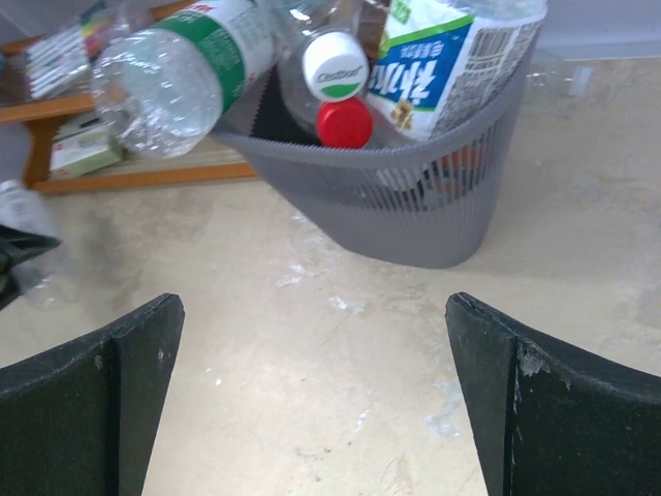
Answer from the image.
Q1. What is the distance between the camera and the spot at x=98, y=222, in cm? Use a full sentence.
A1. The spot at x=98, y=222 lies at roughly 70.8 cm from the camera.

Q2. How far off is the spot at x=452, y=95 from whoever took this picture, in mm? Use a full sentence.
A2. Looking through the camera, the spot at x=452, y=95 is about 227 mm away.

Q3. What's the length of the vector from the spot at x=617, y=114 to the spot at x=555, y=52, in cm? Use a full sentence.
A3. The 3D distance between the spot at x=617, y=114 and the spot at x=555, y=52 comes to 11.9 cm.

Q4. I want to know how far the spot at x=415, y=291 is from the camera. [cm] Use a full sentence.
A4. Looking through the camera, the spot at x=415, y=291 is about 51.8 cm away.

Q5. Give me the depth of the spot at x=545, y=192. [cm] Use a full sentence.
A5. The z-distance from the camera to the spot at x=545, y=192 is 51.2 cm.

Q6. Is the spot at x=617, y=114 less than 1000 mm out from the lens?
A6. yes

